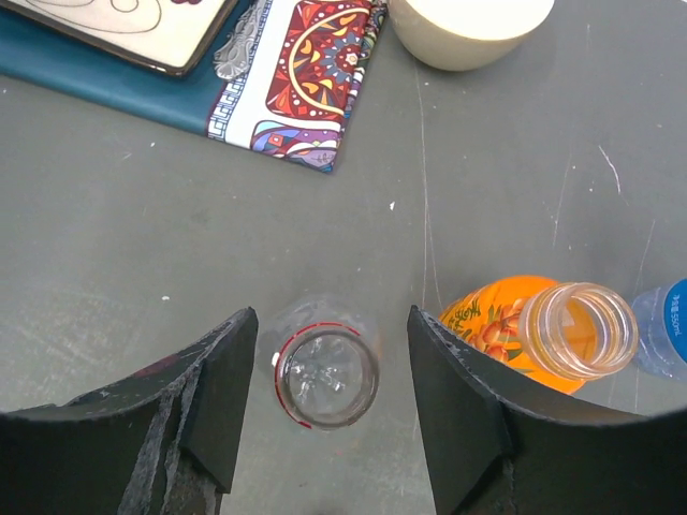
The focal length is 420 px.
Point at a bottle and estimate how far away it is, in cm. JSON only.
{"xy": [566, 335], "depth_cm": 17.4}
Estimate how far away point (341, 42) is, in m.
0.309
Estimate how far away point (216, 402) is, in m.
0.099
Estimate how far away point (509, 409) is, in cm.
6.8
